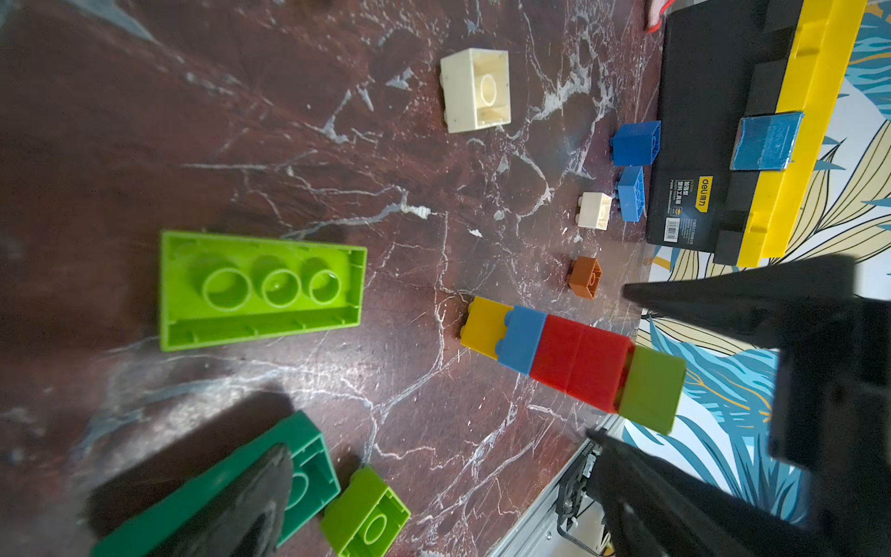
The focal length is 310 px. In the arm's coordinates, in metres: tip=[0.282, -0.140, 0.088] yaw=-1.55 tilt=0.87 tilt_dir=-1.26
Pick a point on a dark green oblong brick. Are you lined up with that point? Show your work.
Dark green oblong brick: pixel (308, 458)
Going straight down, the gripper lands at: (325, 367)
Error right in the image ≈ -0.019 m
Error up in the image ≈ -0.021 m
Image right, in the arm's axes = (cos(yaw), sin(yaw)) = (cos(-1.55), sin(-1.55)) = (0.021, -1.000)
Image up, in the arm's axes = (-sin(yaw), cos(yaw)) = (1.000, 0.021)
Move = error right × image right + error up × image up = -0.019 × (0.021, -1.000) + (-0.021) × (1.000, 0.021) = (-0.021, 0.019) m
New position = tip + move = (0.282, -0.140) + (-0.021, 0.019) = (0.261, -0.121) m
Distance to move = √((-0.021)² + 0.019²) = 0.028 m
Lined up (within 0.02 m)? 0.028 ≥ 0.02, so no
